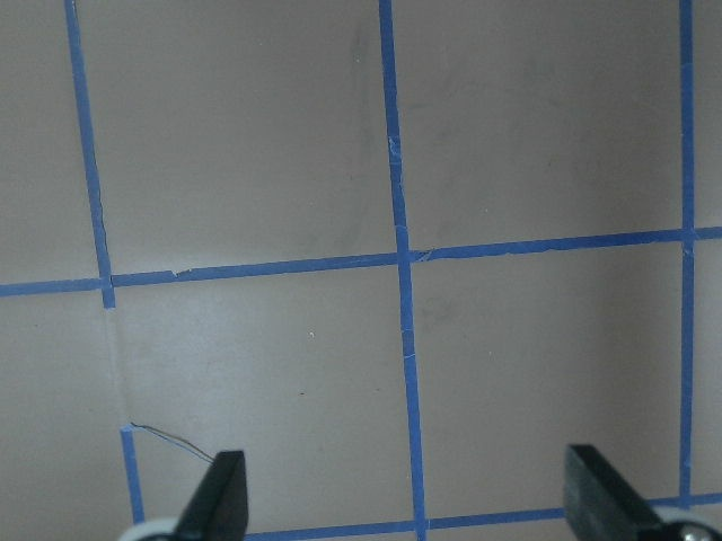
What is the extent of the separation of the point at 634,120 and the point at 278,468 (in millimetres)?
415

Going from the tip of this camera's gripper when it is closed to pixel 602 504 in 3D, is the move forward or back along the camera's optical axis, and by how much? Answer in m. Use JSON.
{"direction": "back", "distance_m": 0.039}

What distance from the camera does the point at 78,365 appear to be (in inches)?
17.31

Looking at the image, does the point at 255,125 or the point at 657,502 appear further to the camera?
the point at 657,502

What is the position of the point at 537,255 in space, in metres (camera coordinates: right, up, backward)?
(0.144, 0.013, -0.434)

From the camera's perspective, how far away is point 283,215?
0.43 m

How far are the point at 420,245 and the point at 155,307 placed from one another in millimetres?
225

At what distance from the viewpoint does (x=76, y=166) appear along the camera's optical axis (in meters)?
0.42

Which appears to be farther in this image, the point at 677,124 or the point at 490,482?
the point at 490,482

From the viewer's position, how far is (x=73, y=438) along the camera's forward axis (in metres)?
0.45

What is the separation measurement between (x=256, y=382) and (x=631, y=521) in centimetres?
36.8

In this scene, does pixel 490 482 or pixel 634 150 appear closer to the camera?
pixel 634 150

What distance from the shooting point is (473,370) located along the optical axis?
44.6 cm

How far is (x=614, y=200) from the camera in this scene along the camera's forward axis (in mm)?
429

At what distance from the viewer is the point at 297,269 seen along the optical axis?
0.43 m

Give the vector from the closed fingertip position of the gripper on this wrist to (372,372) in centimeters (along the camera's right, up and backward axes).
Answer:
(-0.4, -2.9, -28.5)

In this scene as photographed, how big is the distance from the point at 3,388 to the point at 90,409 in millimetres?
75

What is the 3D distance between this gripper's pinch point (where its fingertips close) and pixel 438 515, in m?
0.35

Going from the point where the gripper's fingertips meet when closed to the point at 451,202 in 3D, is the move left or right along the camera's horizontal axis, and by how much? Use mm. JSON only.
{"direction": "right", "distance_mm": 60}

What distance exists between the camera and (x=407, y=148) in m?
0.42

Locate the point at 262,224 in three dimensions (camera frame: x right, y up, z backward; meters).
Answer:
(-0.082, 0.037, -0.427)

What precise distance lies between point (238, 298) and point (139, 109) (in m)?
0.17

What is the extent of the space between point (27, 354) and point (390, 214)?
325 millimetres

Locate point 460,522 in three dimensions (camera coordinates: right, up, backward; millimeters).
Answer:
(86, -224, -465)

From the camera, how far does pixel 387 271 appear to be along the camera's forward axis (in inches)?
17.08
